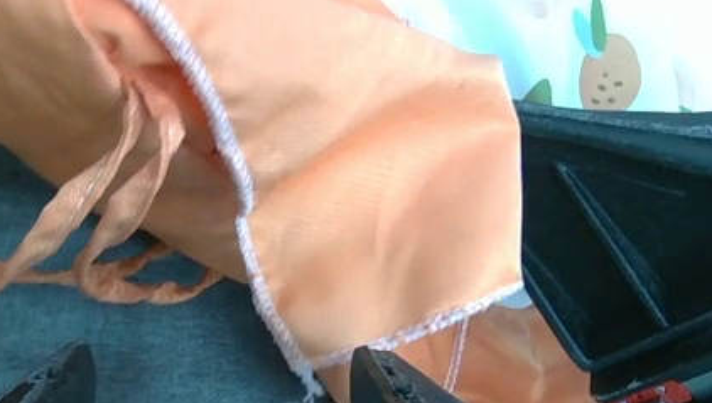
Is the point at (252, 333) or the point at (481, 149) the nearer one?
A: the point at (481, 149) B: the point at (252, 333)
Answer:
A
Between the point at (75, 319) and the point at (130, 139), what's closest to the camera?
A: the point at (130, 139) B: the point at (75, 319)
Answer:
A
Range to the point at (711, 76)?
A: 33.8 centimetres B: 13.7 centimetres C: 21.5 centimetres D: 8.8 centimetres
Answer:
A
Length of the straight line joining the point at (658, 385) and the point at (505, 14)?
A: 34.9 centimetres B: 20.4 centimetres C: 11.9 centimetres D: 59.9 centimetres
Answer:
C
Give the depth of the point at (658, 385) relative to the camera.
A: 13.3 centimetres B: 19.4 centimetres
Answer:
B
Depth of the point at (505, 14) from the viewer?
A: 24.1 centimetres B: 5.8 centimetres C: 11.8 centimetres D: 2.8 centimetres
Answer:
A
